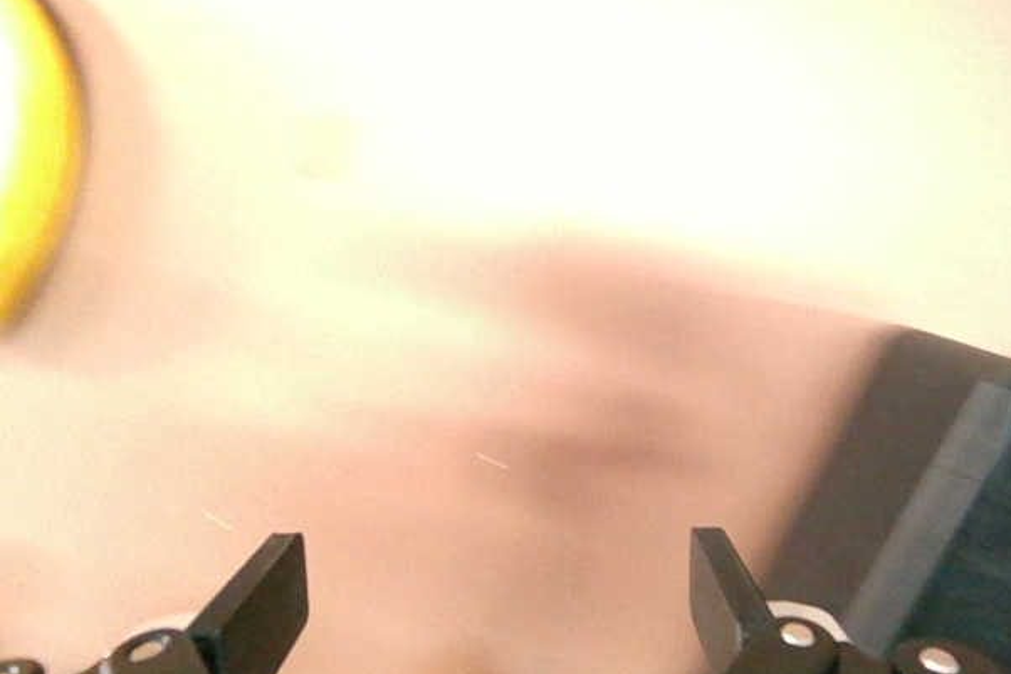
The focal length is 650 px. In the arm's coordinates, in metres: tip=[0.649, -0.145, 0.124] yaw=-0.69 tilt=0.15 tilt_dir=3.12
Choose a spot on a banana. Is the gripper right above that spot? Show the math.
Banana: pixel (34, 190)
Going straight down, the gripper lands at: (553, 384)
Gap right in the picture ≈ -0.231 m
Gap up in the picture ≈ 0.090 m
Picture right, in the arm's axes = (cos(yaw), sin(yaw)) = (cos(-0.69), sin(-0.69)) = (0.771, -0.637)
Picture up, in the arm's axes = (-sin(yaw), cos(yaw)) = (0.637, 0.771)
Move = gap right × picture right + gap up × picture up = -0.231 × (0.771, -0.637) + 0.090 × (0.637, 0.771) = (-0.121, 0.217) m
Goal = tip + move = (0.649, -0.145) + (-0.121, 0.217) = (0.528, 0.072) m
Distance to move = √((-0.121)² + 0.217²) = 0.248 m
Lined up (within 0.02 m)? 0.248 ≥ 0.02, so no
